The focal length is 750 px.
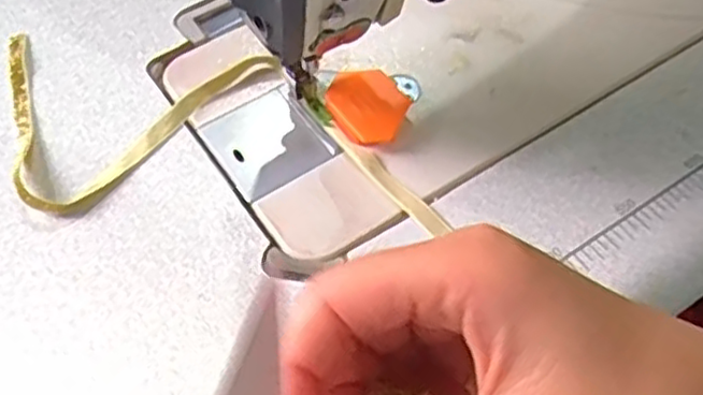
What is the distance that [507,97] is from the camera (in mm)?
440

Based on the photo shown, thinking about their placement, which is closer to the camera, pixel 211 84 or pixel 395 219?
pixel 395 219

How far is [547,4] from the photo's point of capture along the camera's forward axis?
1.568 ft

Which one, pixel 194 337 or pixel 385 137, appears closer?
pixel 194 337

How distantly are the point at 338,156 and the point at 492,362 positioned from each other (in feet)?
0.835

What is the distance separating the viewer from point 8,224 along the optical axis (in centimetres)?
40.6

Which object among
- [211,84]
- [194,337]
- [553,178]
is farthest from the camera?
[211,84]

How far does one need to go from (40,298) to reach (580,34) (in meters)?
0.345

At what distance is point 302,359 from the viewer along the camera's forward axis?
0.580 ft

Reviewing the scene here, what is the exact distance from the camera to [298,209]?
1.327 ft

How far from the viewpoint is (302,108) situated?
0.438 metres

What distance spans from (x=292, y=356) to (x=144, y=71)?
13.13 inches

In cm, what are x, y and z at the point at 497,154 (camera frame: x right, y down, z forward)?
(8.1, -2.4, 42.0)

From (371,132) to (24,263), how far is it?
7.73 inches

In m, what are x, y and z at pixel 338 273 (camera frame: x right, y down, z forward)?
(-0.003, 0.018, 0.179)

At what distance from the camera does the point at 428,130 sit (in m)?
0.432

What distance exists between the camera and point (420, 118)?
0.436 meters

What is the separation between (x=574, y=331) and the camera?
6.79 inches

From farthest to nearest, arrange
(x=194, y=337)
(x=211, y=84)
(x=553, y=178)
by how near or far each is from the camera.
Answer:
1. (x=211, y=84)
2. (x=553, y=178)
3. (x=194, y=337)

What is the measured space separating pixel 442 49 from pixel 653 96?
12.6cm

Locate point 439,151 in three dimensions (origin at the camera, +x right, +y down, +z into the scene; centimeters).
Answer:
(4.9, -2.6, 42.3)

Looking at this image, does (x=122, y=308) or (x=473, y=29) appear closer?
(x=122, y=308)

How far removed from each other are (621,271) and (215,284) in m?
0.204
